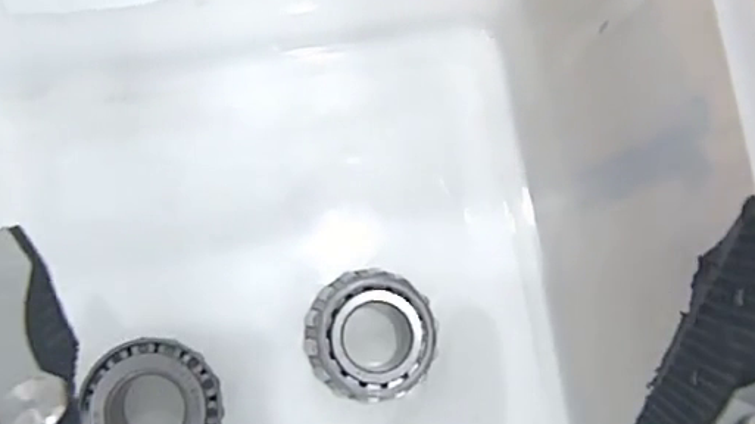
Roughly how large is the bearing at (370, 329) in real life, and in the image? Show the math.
True span ≈ 3.6 cm
Opposite edges: (370, 270), (370, 401)
Span in pixels = 401 - 270 = 131 px
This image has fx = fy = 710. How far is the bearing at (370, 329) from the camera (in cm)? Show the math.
Distance = focal length · true span / span in pixels = 710 · 3.6 / 131 = 19.5 cm
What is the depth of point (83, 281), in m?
0.20
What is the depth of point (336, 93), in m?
0.22
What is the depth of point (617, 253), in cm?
18.3
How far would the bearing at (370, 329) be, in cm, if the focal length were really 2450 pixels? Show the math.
Distance = focal length · true span / span in pixels = 2450 · 3.6 / 131 = 67.3 cm
